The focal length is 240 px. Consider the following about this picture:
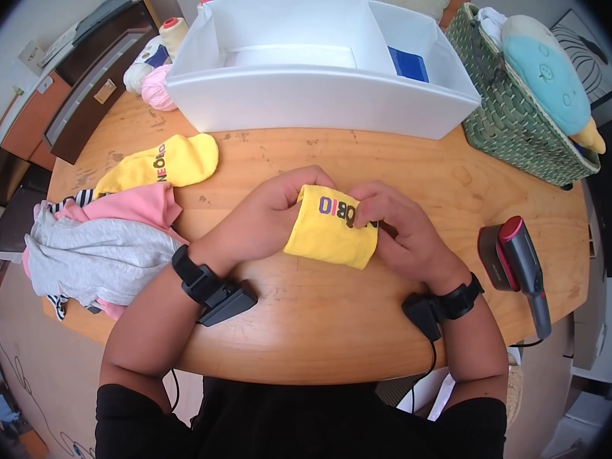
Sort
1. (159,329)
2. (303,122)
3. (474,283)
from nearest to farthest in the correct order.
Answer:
1. (159,329)
2. (474,283)
3. (303,122)

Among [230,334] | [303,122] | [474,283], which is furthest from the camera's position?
[303,122]

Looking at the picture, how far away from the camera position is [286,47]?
1.055 ft

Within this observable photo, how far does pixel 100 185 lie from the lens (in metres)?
0.234

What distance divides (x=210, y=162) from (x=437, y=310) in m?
0.345

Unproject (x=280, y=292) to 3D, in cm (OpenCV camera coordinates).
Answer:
(-3.0, 7.7, 27.9)

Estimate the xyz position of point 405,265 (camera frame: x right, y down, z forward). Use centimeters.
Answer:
(10.5, 3.8, 23.0)

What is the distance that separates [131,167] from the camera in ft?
0.869

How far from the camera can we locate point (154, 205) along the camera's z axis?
0.238m

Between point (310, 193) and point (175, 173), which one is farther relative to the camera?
point (175, 173)

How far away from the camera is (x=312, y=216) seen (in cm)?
21.4

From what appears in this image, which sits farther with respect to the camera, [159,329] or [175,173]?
[175,173]

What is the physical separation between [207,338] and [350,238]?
0.723 ft

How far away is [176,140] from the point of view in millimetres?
279

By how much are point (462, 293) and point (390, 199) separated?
149 millimetres

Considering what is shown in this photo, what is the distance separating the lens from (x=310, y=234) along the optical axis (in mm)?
219

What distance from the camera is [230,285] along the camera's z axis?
0.248 m

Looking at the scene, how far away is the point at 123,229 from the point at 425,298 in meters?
0.361

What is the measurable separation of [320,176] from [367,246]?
83mm

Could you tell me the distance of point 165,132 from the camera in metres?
0.297

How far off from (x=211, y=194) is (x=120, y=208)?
12.4cm

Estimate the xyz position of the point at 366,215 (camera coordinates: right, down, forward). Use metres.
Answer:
(0.055, -0.013, 0.210)

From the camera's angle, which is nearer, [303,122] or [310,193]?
[310,193]
